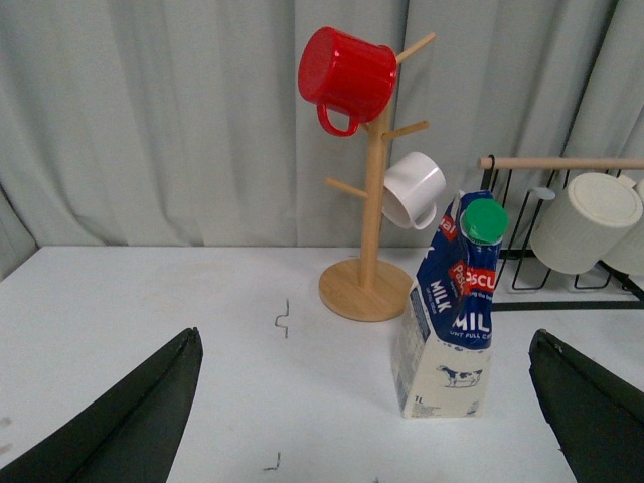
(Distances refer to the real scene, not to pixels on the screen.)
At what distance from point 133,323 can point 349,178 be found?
32.2 centimetres

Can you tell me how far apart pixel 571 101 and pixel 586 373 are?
0.533 m

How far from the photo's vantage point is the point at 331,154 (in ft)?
1.665

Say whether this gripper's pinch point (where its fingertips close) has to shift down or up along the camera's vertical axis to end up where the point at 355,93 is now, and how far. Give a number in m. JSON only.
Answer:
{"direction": "up", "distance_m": 0.156}

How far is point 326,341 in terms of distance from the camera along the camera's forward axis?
451 mm

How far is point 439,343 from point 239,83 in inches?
13.96

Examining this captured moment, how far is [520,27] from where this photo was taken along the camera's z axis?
44.9 centimetres

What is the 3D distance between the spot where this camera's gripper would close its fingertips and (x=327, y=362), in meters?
0.338

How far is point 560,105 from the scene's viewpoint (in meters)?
0.493

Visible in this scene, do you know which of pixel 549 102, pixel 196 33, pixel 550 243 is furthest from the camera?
pixel 549 102

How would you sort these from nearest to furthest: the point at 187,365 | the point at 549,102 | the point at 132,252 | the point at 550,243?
the point at 187,365 → the point at 550,243 → the point at 549,102 → the point at 132,252

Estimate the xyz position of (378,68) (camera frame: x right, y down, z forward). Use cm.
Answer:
(4.9, -15.5, 34.6)

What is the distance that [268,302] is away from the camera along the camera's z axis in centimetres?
51.0

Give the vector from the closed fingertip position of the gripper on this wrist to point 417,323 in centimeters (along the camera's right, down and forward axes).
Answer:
(7.2, 4.3, 24.0)

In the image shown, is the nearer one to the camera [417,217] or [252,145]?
[417,217]

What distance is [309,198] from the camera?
1.799ft

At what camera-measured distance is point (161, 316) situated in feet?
1.586

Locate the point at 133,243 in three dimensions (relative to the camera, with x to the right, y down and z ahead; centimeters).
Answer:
(-28.7, -0.8, 61.0)

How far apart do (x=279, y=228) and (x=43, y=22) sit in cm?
35.5

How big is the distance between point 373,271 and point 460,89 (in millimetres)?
238

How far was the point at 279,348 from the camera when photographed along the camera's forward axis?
0.441 meters

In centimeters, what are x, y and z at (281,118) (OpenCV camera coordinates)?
(-4.9, -15.8, 48.9)

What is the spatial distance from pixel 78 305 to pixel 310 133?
14.17 inches

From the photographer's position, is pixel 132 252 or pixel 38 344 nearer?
pixel 38 344

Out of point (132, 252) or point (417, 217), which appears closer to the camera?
point (417, 217)

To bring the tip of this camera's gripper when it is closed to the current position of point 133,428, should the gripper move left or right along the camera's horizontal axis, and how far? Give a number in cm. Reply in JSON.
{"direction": "left", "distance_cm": 4.2}

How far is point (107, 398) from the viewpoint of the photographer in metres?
0.073
